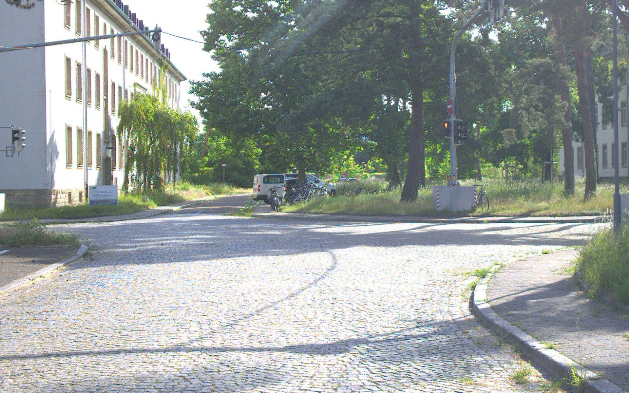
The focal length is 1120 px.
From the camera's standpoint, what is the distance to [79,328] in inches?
458

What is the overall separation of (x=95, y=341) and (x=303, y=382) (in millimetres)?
2915

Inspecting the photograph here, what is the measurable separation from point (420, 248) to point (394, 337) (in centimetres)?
1317

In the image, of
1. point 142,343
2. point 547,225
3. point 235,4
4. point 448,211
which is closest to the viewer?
point 142,343

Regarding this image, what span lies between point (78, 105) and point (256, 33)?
36.3 ft

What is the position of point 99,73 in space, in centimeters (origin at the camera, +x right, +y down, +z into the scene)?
(-1204, -666, 6337)

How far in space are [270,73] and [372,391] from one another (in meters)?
50.6

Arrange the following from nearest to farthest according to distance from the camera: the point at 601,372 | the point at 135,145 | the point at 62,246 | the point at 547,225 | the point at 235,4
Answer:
the point at 601,372 < the point at 62,246 < the point at 547,225 < the point at 235,4 < the point at 135,145

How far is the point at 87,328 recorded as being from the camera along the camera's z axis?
1166 cm

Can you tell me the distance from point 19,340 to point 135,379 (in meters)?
2.83

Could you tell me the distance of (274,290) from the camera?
15.1 meters

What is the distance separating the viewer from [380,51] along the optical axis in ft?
142

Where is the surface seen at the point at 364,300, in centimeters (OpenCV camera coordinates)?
(65, 134, 1401)

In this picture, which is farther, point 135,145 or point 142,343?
point 135,145

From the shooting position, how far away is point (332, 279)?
54.6 feet

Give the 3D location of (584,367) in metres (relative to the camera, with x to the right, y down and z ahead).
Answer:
(1.99, 1.28, 8.21)

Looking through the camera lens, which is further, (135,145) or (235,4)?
(135,145)

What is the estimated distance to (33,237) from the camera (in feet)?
78.8

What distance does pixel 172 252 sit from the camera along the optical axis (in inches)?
909

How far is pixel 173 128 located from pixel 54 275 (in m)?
52.8

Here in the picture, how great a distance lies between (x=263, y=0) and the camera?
61.4m

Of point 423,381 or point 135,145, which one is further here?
point 135,145

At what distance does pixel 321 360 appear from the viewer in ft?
30.9
